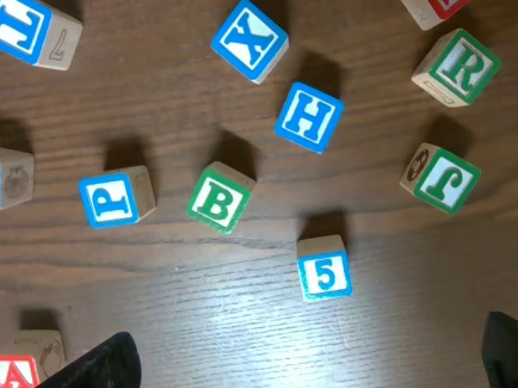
Asked which side of the cube located at (223, 190) the block located at (32, 31) is on, which answer would be the truth, right or left? Answer: left
Compared with the block located at (32, 31), which side edge of the frame is the cube located at (223, 190) closer to, left or right? Answer: right
Calling sorted(objects, key=lambda o: o.y) on pixel coordinates with y pointing down, which is first, the block located at (32, 31) or the cube located at (223, 190)? Answer: the block
